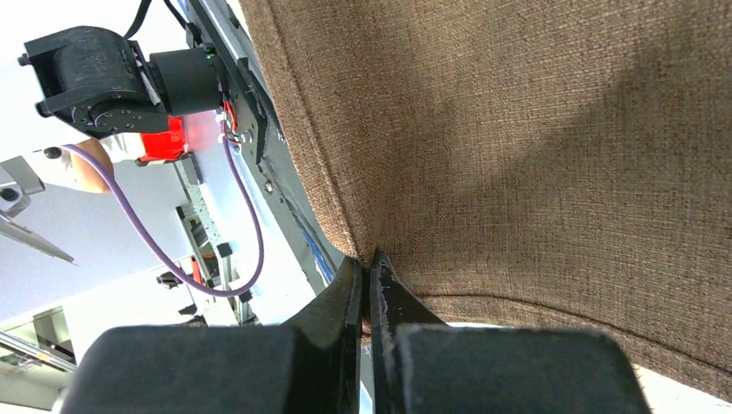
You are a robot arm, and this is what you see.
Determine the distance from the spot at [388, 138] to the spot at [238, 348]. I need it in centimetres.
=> 11.0 cm
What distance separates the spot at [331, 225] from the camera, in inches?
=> 5.2 in
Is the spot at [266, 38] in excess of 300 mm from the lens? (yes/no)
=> no
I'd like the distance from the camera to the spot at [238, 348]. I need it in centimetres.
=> 3.2 cm
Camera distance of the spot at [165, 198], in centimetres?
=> 213.3 cm
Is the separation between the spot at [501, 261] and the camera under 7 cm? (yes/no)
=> no
